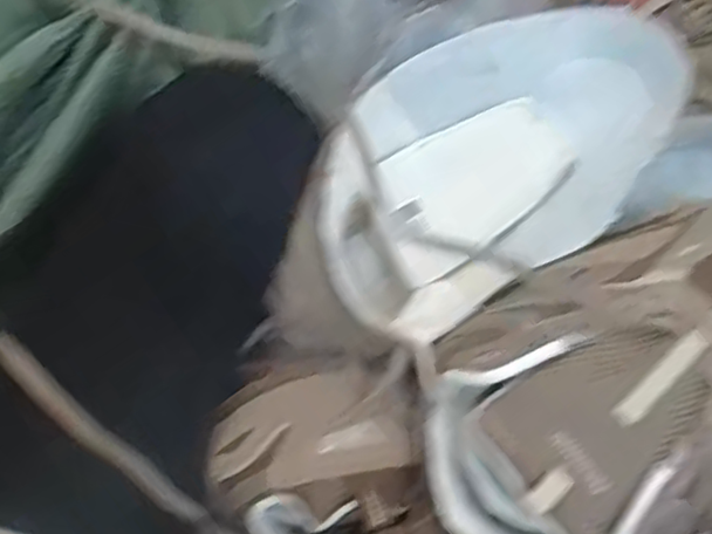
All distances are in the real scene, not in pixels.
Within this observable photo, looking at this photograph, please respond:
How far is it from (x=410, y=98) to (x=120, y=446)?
279mm

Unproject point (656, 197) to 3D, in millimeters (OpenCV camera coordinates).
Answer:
(195, -45, 508)

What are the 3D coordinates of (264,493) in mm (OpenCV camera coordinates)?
(-50, 123, 422)

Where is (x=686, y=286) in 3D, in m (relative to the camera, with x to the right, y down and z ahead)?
(0.167, 0.010, 0.395)

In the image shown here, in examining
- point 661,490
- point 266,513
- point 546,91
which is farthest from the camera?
point 546,91

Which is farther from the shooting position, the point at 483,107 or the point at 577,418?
the point at 483,107

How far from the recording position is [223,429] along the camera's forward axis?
0.451 m

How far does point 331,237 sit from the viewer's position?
52.0 centimetres

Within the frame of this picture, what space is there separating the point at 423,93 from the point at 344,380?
0.639 feet

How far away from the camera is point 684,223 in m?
0.425

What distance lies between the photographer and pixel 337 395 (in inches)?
17.17

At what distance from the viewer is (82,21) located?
454 mm

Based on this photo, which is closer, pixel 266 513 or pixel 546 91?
pixel 266 513

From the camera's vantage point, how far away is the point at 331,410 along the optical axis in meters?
0.430

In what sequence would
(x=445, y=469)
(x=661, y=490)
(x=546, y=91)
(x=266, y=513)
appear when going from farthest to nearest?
1. (x=546, y=91)
2. (x=266, y=513)
3. (x=445, y=469)
4. (x=661, y=490)

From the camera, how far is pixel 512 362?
0.371 meters

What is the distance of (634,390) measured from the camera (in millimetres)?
370

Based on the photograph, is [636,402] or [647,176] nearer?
[636,402]

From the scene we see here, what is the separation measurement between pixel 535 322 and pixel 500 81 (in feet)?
0.612

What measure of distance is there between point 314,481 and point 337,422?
0.034 meters

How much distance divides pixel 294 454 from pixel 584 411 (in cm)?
15.6

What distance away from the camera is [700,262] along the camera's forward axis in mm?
399

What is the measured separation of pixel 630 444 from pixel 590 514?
0.037m
